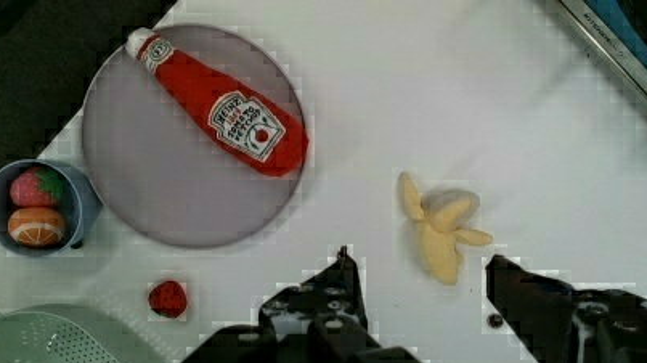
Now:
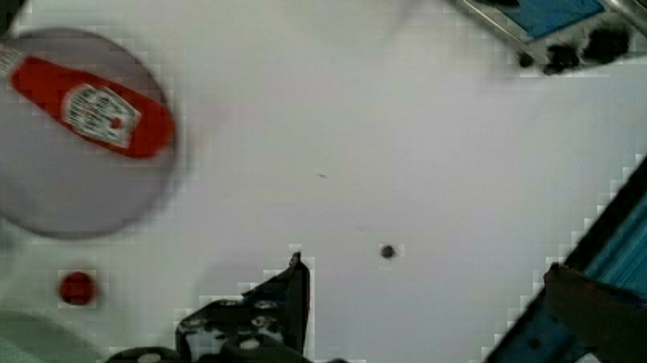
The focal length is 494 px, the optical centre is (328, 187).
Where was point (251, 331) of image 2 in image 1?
on the gripper
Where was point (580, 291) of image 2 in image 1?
on the gripper
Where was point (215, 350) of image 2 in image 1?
on the gripper
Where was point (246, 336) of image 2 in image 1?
on the gripper
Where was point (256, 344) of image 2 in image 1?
on the gripper
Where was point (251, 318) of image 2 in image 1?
on the gripper
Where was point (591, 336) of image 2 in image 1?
on the gripper
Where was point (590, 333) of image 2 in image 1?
on the gripper
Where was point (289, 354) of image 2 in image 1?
on the gripper
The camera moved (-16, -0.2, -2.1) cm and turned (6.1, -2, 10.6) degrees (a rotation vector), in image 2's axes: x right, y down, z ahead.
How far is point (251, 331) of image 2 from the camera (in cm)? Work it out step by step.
Same point in image 1: it moves with the camera, so can't triangulate
Estimated depth ≈ 10.5 cm
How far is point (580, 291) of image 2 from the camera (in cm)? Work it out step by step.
Same point in image 1: it moves with the camera, so can't triangulate
Estimated depth ≈ 14.7 cm
